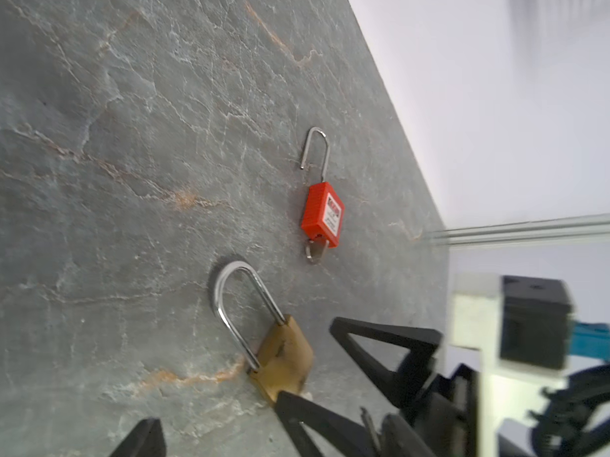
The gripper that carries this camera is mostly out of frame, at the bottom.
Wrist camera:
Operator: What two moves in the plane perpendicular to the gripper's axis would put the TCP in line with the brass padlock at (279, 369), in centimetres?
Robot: You'd move 1.4 cm to the right and 9.7 cm down.
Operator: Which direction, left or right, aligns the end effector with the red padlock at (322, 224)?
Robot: It's right for the red padlock at (322, 224).
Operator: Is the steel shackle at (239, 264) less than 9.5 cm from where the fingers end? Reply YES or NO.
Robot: NO
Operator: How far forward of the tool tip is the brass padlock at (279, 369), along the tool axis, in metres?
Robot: Something like 0.121 m.
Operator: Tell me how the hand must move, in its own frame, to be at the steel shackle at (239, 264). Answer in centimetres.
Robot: Measured from the fingertips in the end effector's frame, the steel shackle at (239, 264) lies 1.5 cm to the left, 2.9 cm down and 14.9 cm forward.
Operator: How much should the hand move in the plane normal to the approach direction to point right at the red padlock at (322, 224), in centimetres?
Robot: In the tool frame, pointing the fingers straight at the red padlock at (322, 224) calls for a shift of 5.5 cm to the right and 2.6 cm down.
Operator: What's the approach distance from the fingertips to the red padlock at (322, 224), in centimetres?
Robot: 21.2 cm in the pointing direction.
